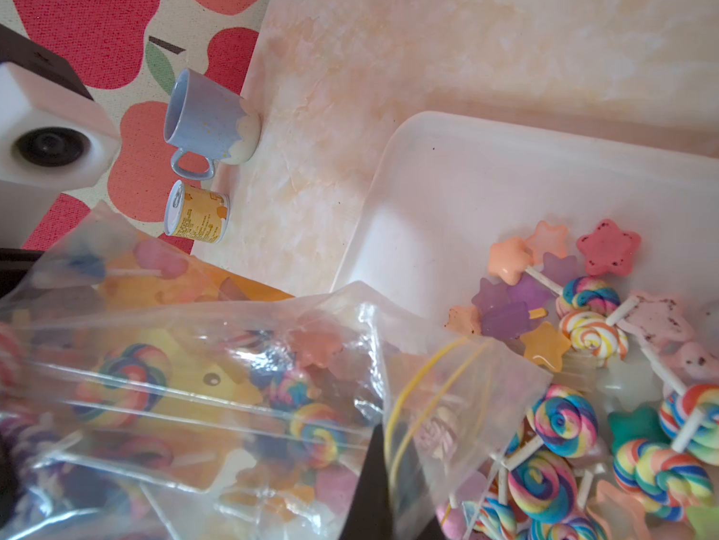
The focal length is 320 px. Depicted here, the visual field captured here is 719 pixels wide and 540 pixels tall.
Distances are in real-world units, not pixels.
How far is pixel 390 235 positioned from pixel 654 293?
0.160 m

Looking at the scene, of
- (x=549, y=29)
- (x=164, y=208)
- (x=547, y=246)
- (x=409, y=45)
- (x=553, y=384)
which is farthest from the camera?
(x=164, y=208)

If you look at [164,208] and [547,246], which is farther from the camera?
[164,208]

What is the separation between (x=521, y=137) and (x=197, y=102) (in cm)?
37.2

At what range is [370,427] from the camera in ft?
0.297

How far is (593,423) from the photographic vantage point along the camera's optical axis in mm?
116

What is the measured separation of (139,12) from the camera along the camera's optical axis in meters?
0.473

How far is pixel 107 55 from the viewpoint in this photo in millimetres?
476

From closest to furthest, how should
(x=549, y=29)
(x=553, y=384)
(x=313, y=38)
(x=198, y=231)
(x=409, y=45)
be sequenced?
(x=553, y=384)
(x=549, y=29)
(x=409, y=45)
(x=313, y=38)
(x=198, y=231)

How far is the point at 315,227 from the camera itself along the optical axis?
324 mm

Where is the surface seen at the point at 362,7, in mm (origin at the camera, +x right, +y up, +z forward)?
(4, 252, 325)

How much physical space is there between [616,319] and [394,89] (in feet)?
0.764

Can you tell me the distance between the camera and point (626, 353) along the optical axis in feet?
0.409

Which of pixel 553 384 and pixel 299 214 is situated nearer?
pixel 553 384

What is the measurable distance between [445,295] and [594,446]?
0.104 m

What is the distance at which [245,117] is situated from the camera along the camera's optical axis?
0.430 m

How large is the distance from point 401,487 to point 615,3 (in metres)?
0.235

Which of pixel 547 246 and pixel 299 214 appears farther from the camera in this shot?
pixel 299 214

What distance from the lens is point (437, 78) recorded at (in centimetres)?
23.8

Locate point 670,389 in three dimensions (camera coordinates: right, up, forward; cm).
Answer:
(11.4, -4.1, 10.9)

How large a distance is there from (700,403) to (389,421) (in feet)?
0.372

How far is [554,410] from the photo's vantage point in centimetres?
12.2

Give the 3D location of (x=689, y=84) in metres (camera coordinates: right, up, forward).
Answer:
(0.150, 0.078, 0.130)
